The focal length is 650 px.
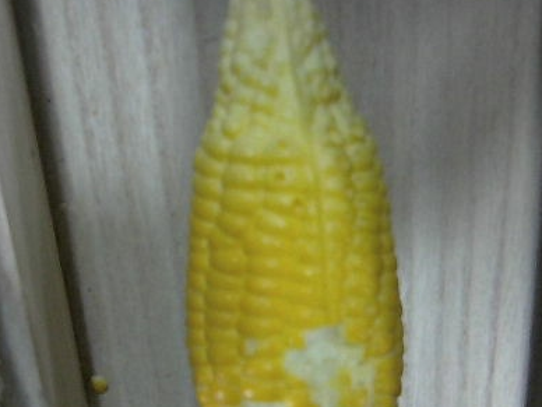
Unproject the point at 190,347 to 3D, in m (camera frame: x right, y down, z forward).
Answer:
(-0.016, 0.029, 0.128)

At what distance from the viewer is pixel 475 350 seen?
194mm

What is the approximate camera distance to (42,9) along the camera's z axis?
15.5cm

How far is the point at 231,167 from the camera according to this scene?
0.118m

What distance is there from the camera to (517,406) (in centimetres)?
20.1

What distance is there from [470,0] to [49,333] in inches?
5.14

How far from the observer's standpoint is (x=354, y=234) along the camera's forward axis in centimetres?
11.9

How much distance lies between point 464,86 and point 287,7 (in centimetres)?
7.3

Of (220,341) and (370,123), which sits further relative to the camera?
(370,123)

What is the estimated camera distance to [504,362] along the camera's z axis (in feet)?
0.645

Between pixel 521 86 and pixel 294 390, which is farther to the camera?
pixel 521 86

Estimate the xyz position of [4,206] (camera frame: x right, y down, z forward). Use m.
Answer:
(-0.052, 0.001, 0.124)

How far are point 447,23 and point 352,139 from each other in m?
0.064

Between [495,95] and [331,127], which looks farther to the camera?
[495,95]

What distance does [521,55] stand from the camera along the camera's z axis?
17.1 cm

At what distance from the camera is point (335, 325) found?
11.8cm

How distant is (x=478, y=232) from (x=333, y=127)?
0.275 ft

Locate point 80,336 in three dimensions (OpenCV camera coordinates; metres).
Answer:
(-0.054, 0.037, 0.179)

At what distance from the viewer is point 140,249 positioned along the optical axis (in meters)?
0.175

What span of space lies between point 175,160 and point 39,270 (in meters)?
0.045

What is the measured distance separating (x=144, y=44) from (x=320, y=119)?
6.4 cm
